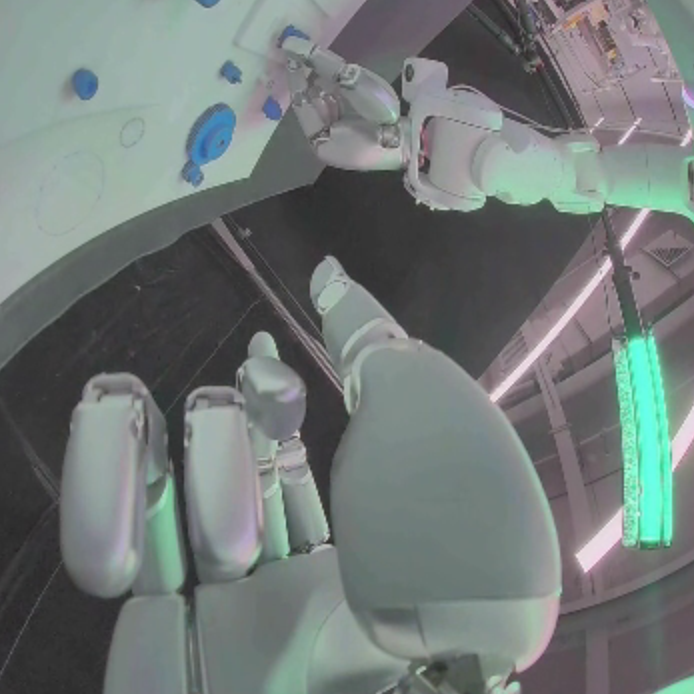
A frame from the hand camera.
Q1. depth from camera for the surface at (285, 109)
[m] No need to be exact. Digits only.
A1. 0.35

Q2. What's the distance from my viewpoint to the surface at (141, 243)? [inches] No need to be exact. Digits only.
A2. 10

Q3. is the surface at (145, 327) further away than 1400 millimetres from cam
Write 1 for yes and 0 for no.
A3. 0

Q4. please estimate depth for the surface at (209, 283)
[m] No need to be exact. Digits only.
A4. 0.81

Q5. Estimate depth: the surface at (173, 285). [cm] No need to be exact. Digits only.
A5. 71

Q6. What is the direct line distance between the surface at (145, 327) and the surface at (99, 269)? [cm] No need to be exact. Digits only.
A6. 51

